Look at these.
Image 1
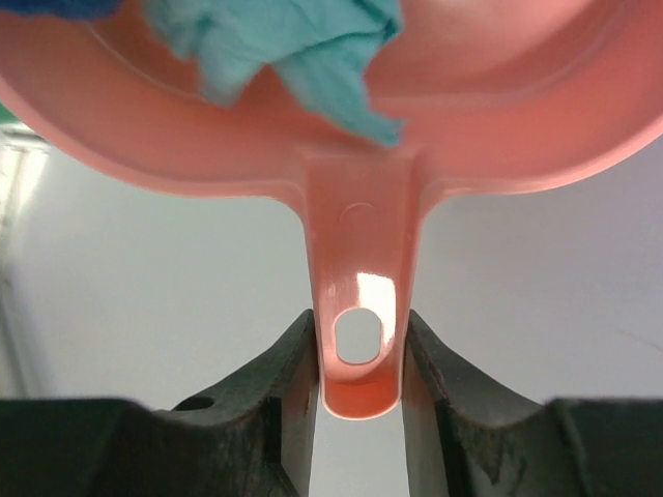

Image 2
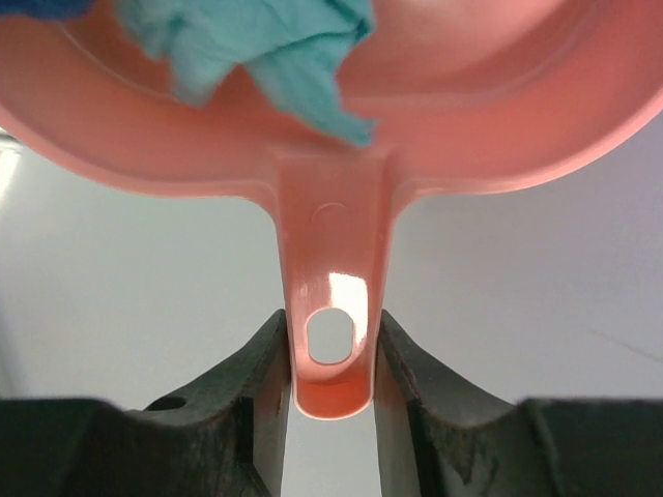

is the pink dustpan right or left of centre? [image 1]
right
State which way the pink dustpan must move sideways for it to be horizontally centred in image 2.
left
